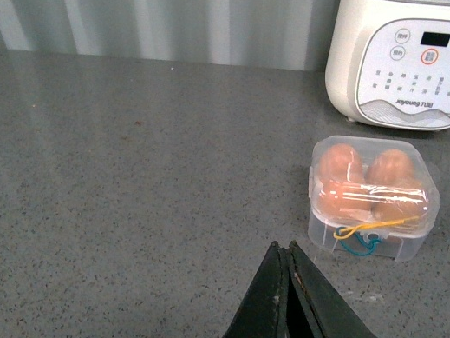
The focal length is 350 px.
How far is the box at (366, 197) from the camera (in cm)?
26.9
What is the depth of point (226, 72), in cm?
69.4
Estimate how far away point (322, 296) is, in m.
0.075
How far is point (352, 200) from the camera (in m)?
0.276
